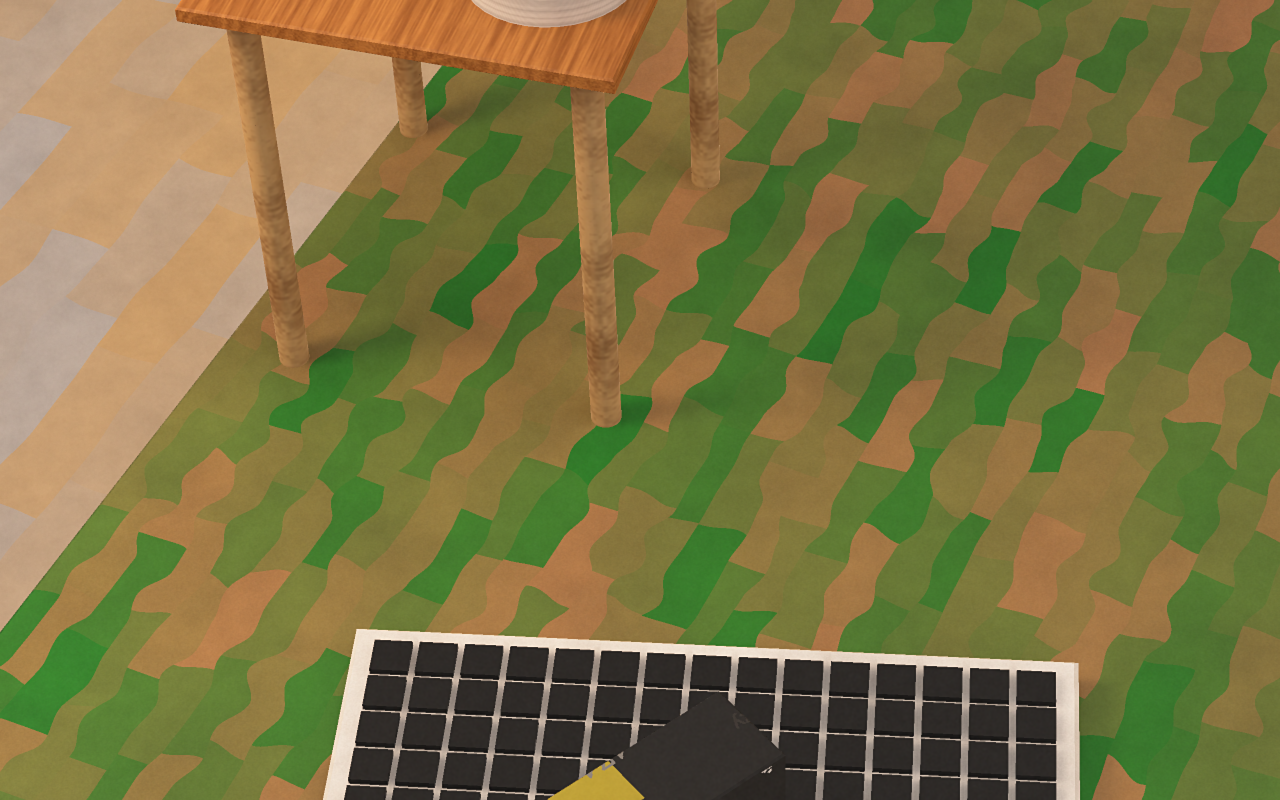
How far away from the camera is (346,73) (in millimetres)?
2837

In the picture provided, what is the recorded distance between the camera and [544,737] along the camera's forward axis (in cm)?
127.4

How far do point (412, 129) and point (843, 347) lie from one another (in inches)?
10.14

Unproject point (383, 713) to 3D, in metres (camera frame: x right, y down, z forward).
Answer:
(-0.105, 0.128, 1.286)

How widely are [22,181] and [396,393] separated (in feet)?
4.56

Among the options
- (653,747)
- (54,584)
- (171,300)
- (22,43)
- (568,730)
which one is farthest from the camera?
(22,43)

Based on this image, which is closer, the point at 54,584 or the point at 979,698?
the point at 979,698

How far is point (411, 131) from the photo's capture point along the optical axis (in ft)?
5.12

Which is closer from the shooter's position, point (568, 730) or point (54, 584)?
point (568, 730)

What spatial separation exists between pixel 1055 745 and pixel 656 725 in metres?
0.16

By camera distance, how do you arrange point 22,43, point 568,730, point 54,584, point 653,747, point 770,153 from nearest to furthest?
point 653,747 < point 568,730 < point 54,584 < point 770,153 < point 22,43

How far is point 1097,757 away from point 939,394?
0.703 ft

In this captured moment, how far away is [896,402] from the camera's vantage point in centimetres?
142.4

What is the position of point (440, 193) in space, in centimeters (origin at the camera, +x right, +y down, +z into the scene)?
(-9.7, -10.0, 153.3)

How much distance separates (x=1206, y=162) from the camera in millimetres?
1531

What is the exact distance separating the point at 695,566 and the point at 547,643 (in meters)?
0.08

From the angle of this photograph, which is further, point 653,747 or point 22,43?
point 22,43

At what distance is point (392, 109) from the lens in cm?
280.0

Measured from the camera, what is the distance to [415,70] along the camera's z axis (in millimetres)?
1534

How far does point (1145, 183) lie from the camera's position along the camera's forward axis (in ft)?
4.99

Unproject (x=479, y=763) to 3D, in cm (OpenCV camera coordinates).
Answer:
(-6.4, 14.6, 126.6)

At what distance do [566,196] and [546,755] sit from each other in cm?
35.3

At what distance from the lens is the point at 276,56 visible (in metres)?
2.86
